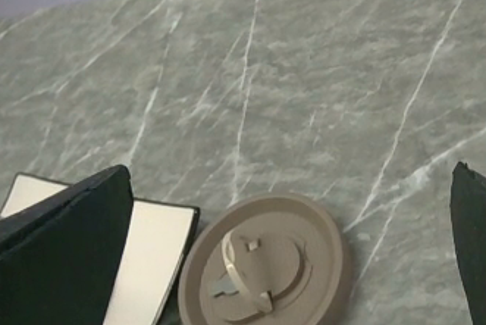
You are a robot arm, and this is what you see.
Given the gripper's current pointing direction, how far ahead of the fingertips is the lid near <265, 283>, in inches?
2.6 in
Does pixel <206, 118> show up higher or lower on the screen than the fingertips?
Higher
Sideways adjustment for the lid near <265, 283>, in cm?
Left 2.2 cm
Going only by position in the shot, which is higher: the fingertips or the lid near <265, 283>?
The fingertips
